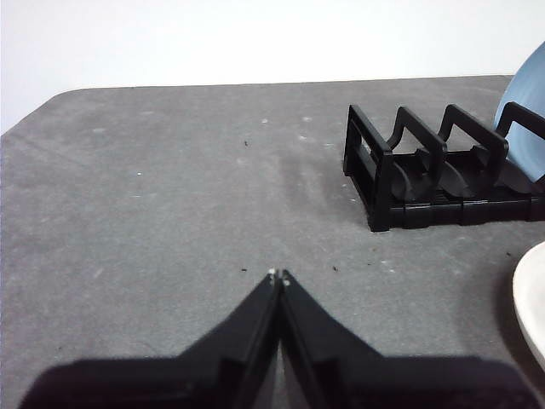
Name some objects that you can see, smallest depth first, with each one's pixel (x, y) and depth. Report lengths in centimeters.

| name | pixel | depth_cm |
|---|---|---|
| black dish rack | [433, 185] | 34.6 |
| blue plate | [526, 88] | 43.1 |

